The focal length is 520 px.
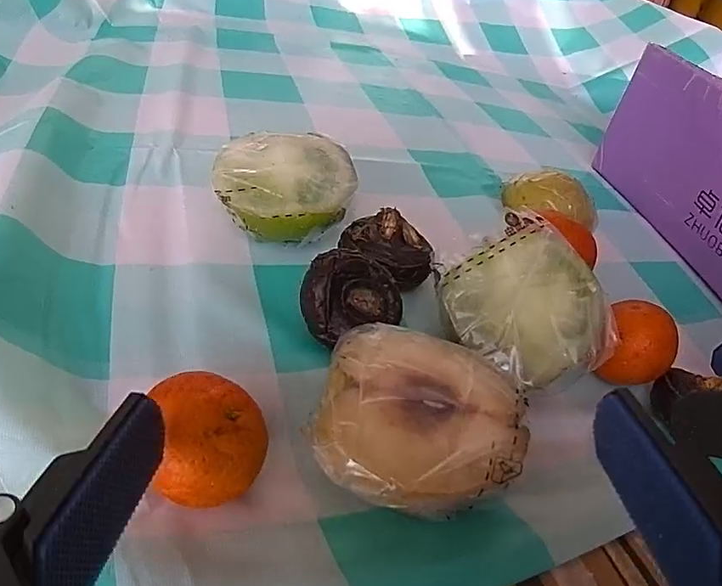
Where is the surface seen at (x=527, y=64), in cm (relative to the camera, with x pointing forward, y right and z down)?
(59.6, 21.2, -28.9)

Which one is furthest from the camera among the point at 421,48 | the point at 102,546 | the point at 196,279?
the point at 421,48

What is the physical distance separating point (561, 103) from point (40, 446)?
0.581m

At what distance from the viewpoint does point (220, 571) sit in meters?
0.115

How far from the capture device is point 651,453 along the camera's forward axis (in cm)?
8.0

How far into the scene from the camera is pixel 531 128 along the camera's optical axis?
434 mm

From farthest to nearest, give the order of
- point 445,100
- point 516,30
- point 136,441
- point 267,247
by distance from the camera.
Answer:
point 516,30 > point 445,100 > point 267,247 > point 136,441

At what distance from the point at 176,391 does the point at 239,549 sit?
0.045 m

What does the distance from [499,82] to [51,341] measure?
51.9 centimetres

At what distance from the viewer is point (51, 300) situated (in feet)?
0.534

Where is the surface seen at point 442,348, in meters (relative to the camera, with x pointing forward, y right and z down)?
(0.159, 0.025, 0.017)

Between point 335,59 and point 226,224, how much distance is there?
28.6 cm

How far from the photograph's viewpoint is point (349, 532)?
0.133 meters

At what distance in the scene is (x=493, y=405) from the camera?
0.146 m

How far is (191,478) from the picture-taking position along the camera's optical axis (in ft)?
0.395

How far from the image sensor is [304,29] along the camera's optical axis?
498 mm

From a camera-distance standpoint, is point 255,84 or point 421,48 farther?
point 421,48

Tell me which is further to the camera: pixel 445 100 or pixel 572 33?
pixel 572 33

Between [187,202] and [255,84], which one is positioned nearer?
[187,202]

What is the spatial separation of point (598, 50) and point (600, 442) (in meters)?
0.668

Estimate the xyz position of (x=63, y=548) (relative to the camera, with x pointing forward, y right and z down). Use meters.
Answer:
(0.066, -0.047, 0.041)

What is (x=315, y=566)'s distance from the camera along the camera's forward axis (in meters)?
0.122

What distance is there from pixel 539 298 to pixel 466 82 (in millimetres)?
376
